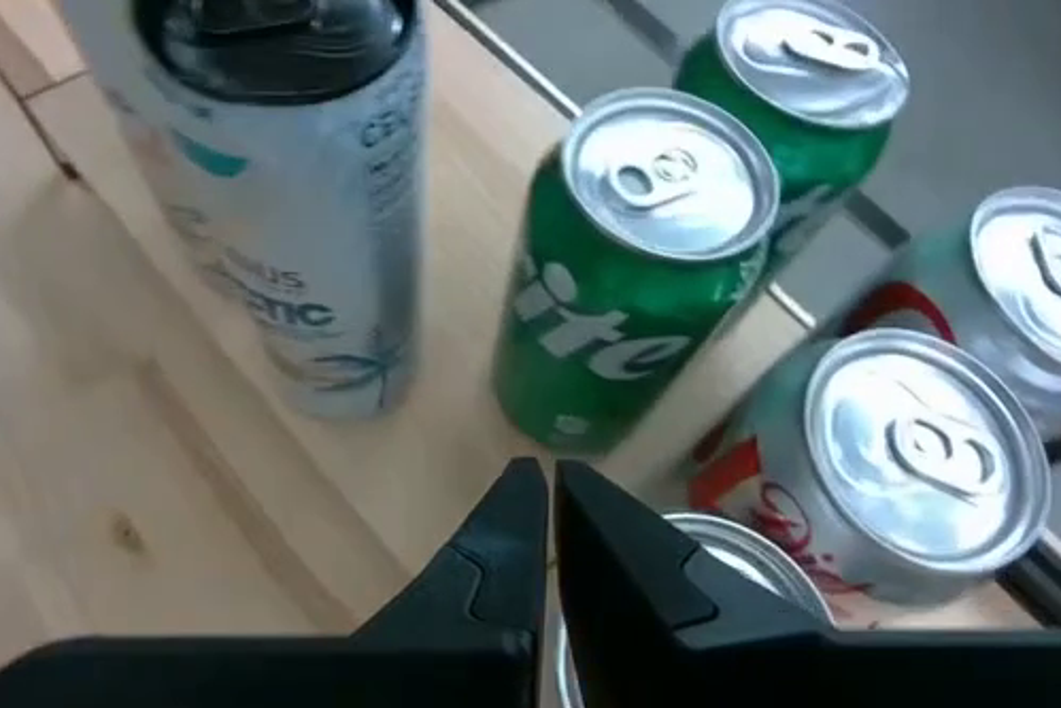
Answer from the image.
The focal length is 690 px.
- Seen from the camera, does reaching the silver-topped can at pixel [1038, 285] from its left put the hand between the green can at pixel [655, 188] and the silver-topped can at pixel [1038, 285]?
a. no
b. yes
- b
- Which would a vertical shutter slit moving right-to-left across the frame expose first, the silver-topped can at pixel [1038, 285] or the green can at pixel [655, 188]?
a. the green can
b. the silver-topped can
- b
